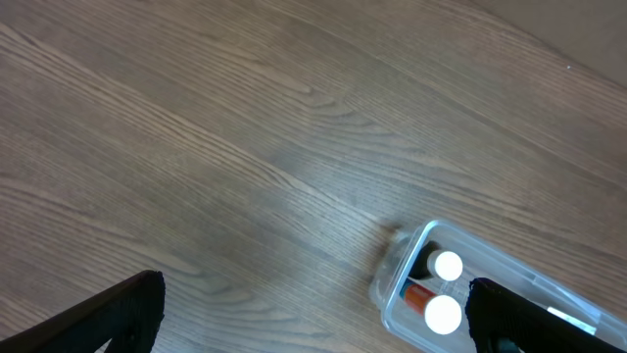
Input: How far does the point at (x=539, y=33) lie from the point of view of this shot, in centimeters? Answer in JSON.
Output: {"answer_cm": 50.4}
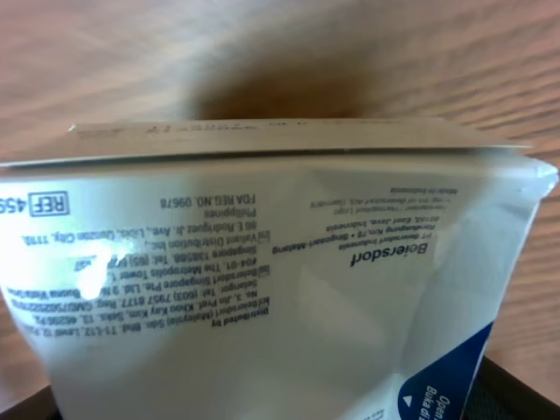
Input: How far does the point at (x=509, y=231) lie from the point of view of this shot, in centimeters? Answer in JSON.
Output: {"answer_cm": 6.0}
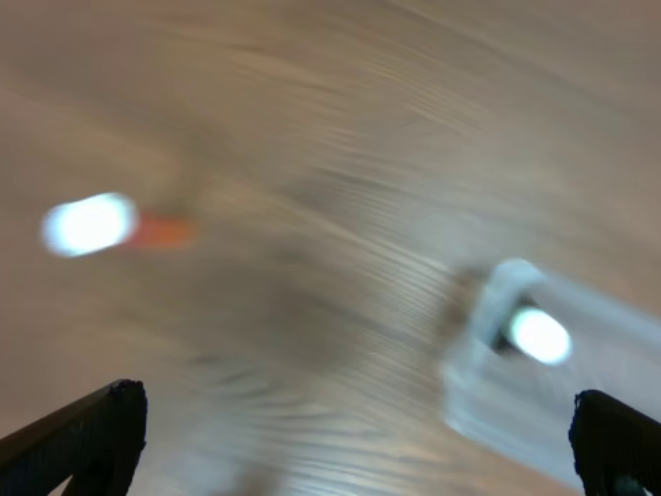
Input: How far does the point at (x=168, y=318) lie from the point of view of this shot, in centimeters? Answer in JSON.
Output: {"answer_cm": 42.3}
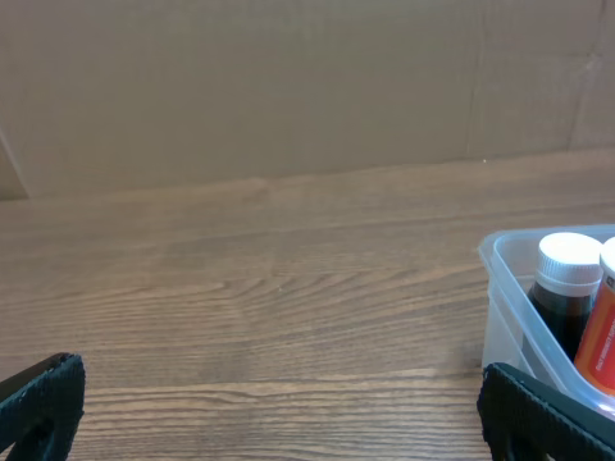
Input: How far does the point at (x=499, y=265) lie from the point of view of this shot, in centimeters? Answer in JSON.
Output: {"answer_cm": 23.9}
